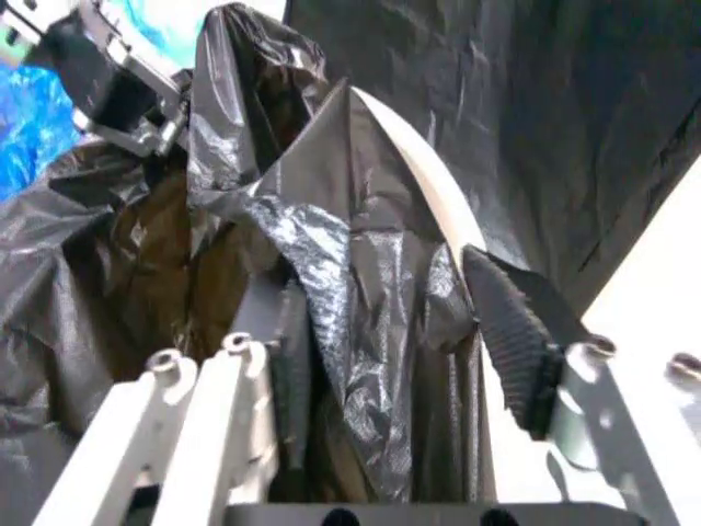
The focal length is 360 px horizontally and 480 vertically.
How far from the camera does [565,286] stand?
304mm

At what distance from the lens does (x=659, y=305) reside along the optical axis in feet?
0.94

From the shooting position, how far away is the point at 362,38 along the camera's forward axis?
322 millimetres

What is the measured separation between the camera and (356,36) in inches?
12.69

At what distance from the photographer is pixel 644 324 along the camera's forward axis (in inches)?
11.67

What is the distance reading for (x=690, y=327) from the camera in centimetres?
27.7

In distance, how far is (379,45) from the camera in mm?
320

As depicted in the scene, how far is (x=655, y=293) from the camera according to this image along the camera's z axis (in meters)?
0.29

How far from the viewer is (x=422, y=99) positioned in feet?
1.06

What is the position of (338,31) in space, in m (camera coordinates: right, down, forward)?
(-0.007, -0.164, 0.325)

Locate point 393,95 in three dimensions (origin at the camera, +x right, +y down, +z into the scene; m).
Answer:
(0.044, -0.120, 0.327)
